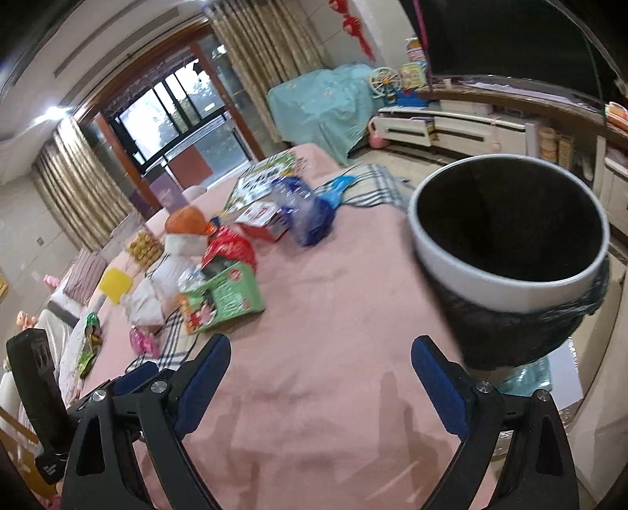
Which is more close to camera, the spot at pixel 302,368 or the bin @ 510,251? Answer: the spot at pixel 302,368
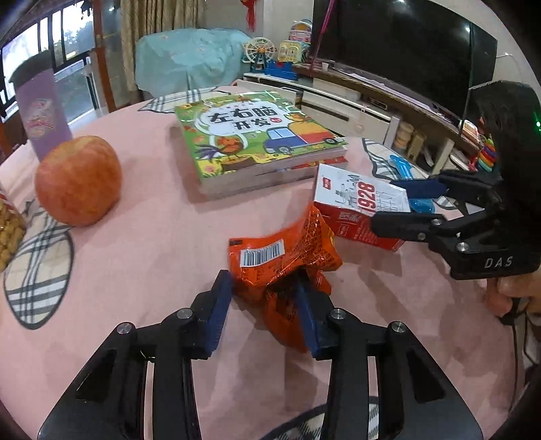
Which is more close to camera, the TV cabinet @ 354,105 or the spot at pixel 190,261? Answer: the spot at pixel 190,261
